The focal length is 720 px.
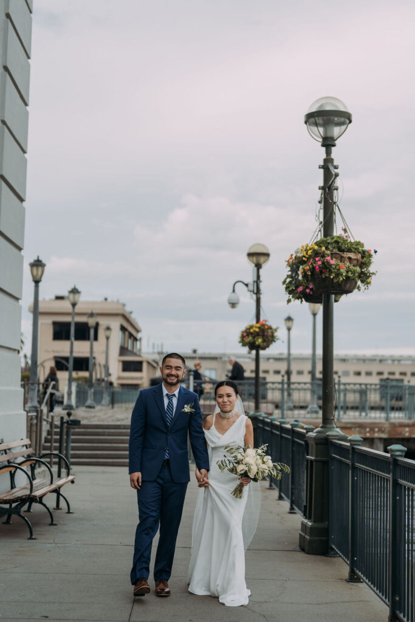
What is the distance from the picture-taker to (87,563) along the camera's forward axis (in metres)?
7.24

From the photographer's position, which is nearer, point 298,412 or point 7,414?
point 7,414

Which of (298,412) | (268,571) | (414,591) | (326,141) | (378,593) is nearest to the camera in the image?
(414,591)

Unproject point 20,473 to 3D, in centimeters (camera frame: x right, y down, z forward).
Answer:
(-271, 235, 1048)

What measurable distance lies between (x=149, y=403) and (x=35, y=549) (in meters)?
2.78

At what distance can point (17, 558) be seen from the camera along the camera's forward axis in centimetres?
737

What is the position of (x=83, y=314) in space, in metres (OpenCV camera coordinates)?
(-13.19, 0.42, 77.12)

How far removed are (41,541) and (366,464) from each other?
13.3 ft

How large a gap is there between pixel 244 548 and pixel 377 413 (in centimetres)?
2276

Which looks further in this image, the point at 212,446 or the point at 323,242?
the point at 323,242

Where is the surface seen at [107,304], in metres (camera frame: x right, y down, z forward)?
(-10.79, -0.76, 78.50)

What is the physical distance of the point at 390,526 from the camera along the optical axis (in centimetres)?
527

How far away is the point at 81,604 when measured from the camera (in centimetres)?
577

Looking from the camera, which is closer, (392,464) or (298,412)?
(392,464)

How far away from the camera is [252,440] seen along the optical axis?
6559mm

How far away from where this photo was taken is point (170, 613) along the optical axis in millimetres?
5586

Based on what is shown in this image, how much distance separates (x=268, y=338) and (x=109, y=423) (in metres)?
6.60

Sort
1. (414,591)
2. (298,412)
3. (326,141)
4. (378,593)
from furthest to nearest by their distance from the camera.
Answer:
(298,412)
(326,141)
(378,593)
(414,591)

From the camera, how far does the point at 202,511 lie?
6395mm

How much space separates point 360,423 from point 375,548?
2202 centimetres

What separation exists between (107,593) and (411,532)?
104 inches

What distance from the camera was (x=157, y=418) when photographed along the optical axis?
6172mm

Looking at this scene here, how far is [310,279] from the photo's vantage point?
8.09 meters
